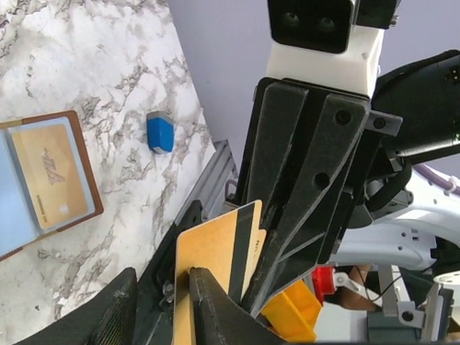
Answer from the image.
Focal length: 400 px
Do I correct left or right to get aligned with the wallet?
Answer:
left
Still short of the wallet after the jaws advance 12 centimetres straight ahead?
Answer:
Yes
